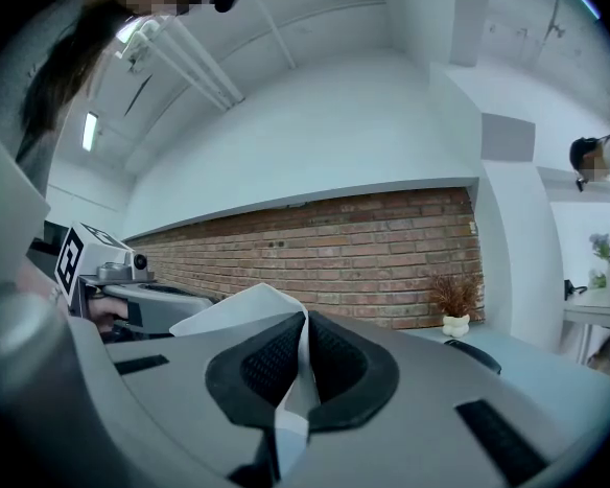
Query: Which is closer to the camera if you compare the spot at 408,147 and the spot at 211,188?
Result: spot at 408,147
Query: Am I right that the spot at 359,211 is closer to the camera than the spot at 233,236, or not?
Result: Yes
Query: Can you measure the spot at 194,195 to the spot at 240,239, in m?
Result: 0.650
